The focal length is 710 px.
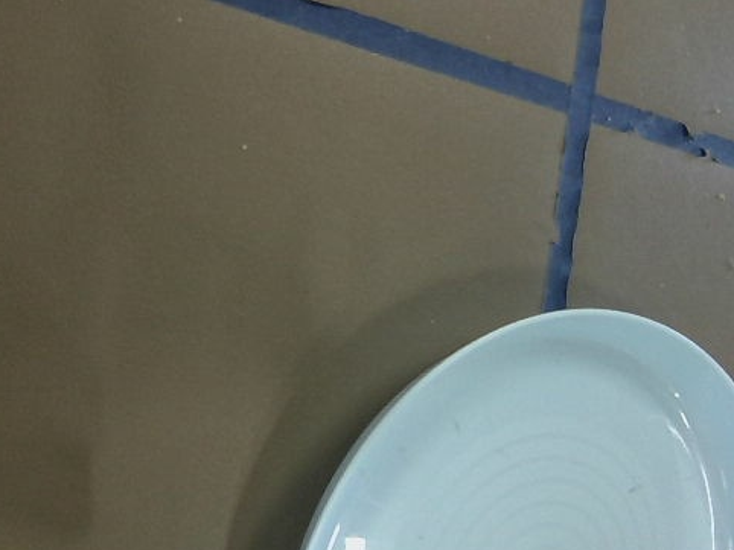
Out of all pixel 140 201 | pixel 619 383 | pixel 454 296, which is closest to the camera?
pixel 140 201

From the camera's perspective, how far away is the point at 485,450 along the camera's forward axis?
215 millimetres

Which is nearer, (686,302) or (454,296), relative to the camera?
(454,296)

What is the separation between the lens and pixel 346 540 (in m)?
0.20

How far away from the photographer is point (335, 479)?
185 mm

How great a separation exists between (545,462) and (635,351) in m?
0.05

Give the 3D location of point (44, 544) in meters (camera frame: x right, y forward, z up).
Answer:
(-0.076, 0.169, -0.063)

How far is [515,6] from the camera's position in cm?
21.9

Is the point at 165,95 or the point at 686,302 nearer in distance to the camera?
the point at 165,95

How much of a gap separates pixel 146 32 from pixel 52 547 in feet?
0.41

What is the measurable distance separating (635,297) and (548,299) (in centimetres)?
3.7

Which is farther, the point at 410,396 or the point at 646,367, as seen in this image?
the point at 646,367

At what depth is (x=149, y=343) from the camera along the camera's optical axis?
0.581 feet

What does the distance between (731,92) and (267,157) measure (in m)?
0.18

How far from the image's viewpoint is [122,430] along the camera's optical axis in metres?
0.17

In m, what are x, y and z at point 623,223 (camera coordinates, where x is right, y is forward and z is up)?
(0.087, 0.240, 0.018)

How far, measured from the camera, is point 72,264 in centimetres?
16.9

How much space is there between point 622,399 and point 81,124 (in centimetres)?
18.4

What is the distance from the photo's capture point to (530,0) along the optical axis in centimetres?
22.1

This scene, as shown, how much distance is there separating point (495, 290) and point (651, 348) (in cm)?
5.7

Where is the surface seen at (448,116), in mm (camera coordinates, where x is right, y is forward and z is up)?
(24, 210, 47)

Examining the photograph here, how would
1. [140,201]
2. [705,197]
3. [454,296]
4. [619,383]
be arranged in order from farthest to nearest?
[705,197], [619,383], [454,296], [140,201]

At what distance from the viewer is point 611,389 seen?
0.766 feet
